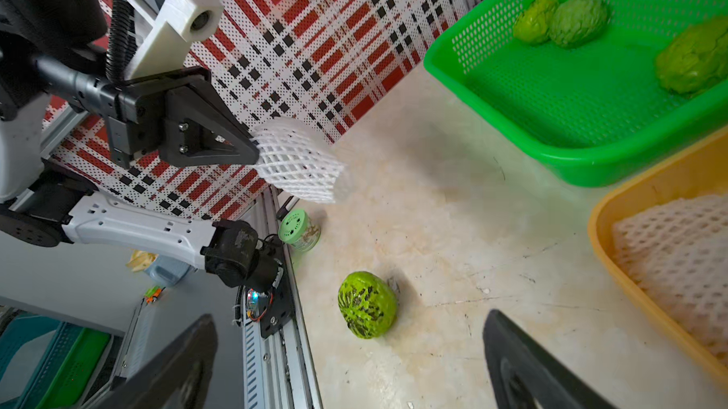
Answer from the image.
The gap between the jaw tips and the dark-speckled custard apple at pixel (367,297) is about 0.246m.
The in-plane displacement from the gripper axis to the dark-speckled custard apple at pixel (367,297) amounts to 0.026m right and 0.177m down.
